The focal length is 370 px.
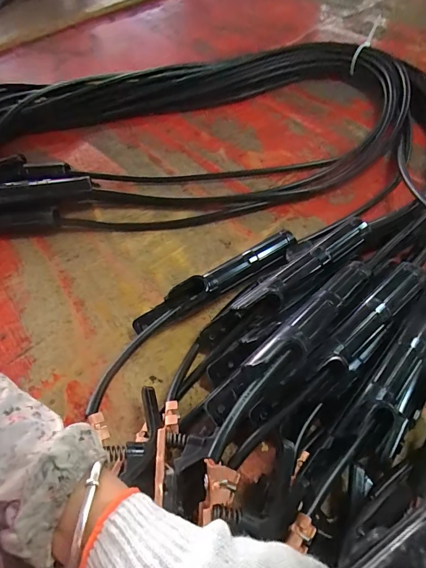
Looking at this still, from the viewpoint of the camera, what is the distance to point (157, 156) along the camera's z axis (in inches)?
20.23

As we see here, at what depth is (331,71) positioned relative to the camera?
1.847 feet

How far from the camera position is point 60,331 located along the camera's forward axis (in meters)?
0.381

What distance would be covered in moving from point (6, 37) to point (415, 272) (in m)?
0.882

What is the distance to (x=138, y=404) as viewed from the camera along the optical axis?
0.330m

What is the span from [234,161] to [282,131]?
0.285ft

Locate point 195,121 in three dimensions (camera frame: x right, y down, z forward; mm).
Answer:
(-26, -245, 552)

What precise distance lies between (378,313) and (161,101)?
1.630ft

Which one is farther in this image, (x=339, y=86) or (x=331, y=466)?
(x=339, y=86)

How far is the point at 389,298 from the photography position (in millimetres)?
310

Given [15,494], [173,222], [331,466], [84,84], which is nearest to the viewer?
[15,494]

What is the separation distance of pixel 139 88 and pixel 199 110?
11.6cm

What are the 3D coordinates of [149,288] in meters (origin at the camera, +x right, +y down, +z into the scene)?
(-0.070, 0.005, 0.404)

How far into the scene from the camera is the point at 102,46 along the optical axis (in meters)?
0.801

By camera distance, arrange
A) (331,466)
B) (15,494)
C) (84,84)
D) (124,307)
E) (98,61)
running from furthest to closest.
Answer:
(98,61) > (84,84) > (124,307) > (331,466) > (15,494)

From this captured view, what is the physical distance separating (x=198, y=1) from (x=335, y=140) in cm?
49.4

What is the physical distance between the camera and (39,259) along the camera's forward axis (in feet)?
1.418

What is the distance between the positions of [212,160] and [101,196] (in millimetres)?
165

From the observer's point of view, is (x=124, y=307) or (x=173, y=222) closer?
(x=124, y=307)

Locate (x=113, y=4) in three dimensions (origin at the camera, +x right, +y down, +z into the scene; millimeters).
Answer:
(-232, -655, 854)

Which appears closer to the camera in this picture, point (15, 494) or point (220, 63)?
point (15, 494)

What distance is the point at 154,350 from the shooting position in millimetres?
361

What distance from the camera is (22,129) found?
0.566m
